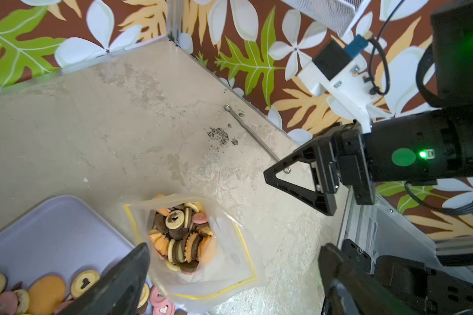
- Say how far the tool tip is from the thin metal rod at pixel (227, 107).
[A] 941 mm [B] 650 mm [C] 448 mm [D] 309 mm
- [C] 448 mm
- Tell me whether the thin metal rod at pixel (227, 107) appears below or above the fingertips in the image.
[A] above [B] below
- [A] above
